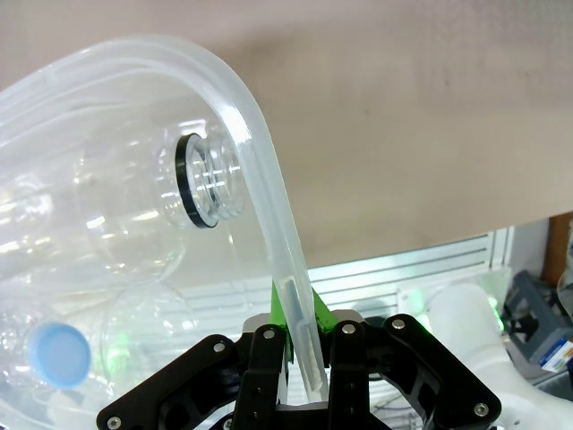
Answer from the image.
Depth to the spot at column 454, row 61, please. In cm, please. A rough figure will do. Write numbers in words. twenty-six centimetres
Between the spot at column 557, row 227 and the spot at column 264, row 390, what's closest to the camera? the spot at column 264, row 390
the depth at the spot at column 513, row 397 in cm? A rough figure will do. Write numbers in words. thirty-two centimetres
